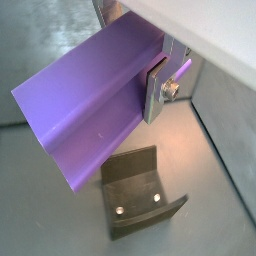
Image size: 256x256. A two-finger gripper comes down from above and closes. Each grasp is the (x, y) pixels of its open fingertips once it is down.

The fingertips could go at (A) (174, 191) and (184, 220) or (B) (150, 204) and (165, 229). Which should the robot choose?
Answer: B

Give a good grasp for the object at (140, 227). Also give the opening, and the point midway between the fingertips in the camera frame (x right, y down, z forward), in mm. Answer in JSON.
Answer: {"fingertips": [[143, 210], [149, 233]], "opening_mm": 29, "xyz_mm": [36, 117, 263]}

